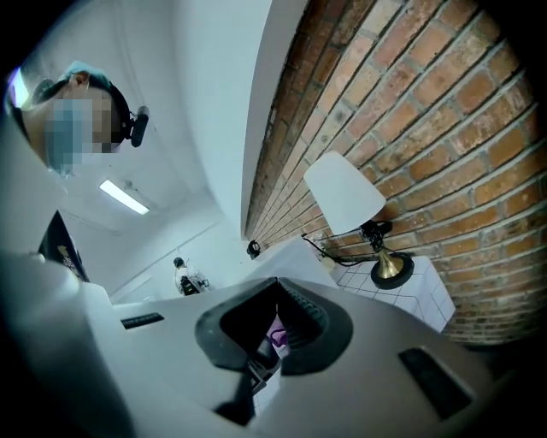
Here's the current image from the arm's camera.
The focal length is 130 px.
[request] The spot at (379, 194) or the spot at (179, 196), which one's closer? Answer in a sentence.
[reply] That would be the spot at (379, 194).
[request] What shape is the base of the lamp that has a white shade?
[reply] The base of the lamp is round.
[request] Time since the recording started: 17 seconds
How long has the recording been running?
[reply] 17 seconds
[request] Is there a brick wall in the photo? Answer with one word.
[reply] Yes
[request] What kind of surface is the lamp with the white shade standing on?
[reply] It is standing on a white surface with a grid of dark lines, like tiles.
